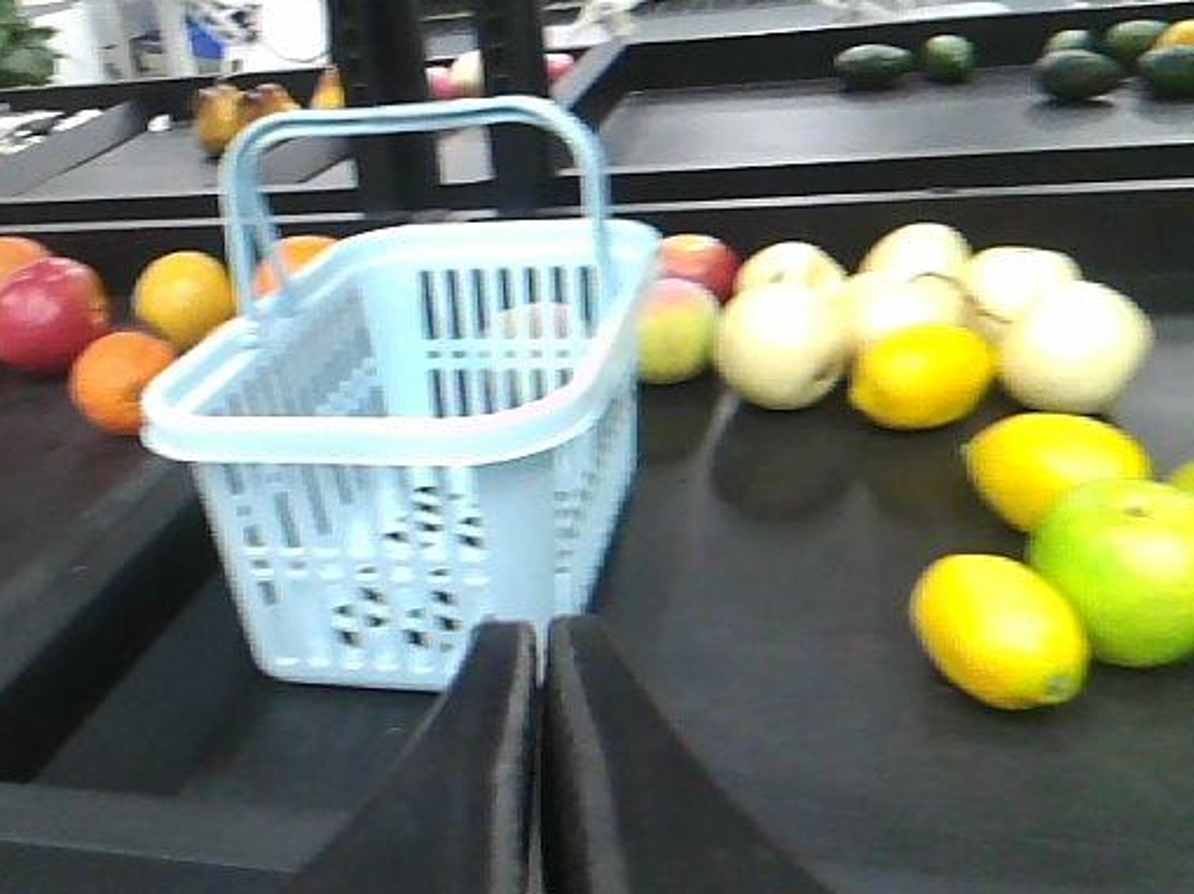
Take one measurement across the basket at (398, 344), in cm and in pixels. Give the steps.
True size ≈ 26.6 cm
Edges: (360, 683), (425, 104)
Size in pixels = √((425 − 360)² + (683 − 104)²) = 583 px
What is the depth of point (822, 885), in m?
0.071
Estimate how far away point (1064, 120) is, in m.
1.343
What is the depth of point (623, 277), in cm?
65.6
